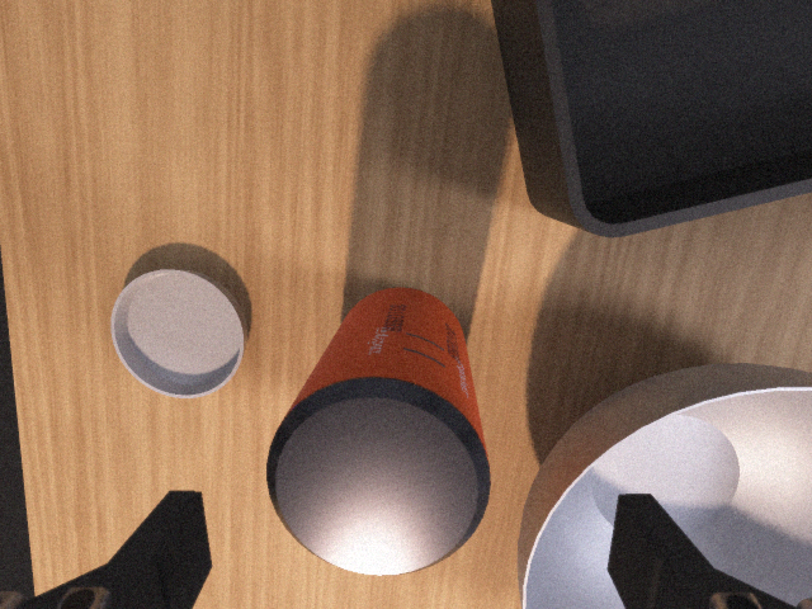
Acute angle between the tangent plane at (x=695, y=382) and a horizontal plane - 85°
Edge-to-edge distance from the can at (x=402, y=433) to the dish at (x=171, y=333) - 47 millimetres
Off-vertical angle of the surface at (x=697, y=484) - 90°
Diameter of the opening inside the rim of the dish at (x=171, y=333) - 65 millimetres
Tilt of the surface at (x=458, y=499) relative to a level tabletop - 0°
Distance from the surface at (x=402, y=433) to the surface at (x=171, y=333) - 176 millimetres
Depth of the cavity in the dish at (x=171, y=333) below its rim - 9 millimetres
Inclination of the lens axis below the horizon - 75°
